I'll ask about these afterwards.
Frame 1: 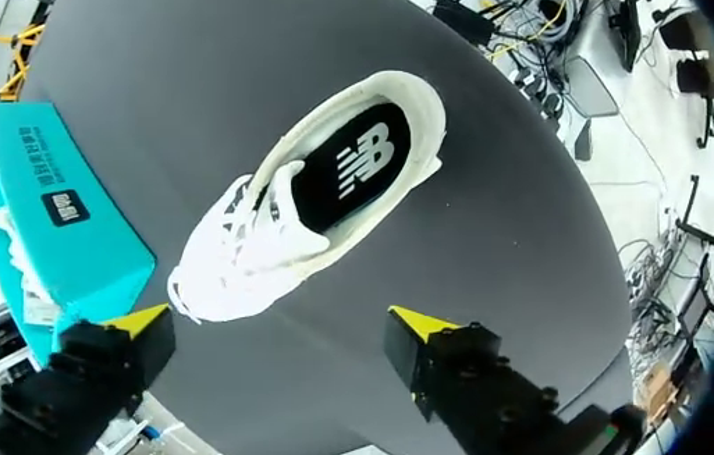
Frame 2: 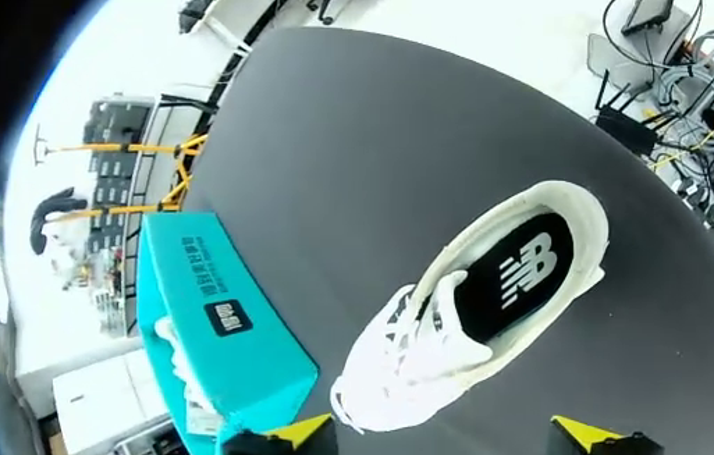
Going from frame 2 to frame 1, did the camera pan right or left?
right

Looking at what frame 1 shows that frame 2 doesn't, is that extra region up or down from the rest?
down

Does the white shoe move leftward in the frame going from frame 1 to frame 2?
no

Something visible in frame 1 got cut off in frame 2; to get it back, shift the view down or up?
down

